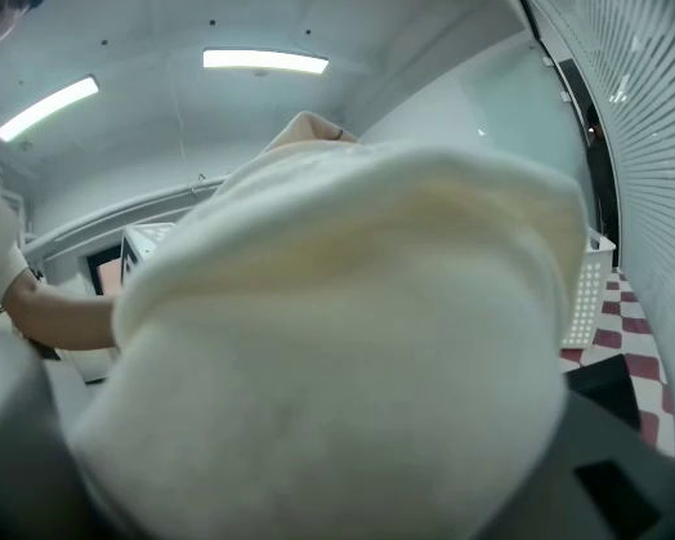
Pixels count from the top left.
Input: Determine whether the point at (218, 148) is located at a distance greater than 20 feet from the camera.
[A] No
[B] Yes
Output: A
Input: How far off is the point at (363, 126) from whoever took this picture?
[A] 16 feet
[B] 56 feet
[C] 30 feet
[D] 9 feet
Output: D
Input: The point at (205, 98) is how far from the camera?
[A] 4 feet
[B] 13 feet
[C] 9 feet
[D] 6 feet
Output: D
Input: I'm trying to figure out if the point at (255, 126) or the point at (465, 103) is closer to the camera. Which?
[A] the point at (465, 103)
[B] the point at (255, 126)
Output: A
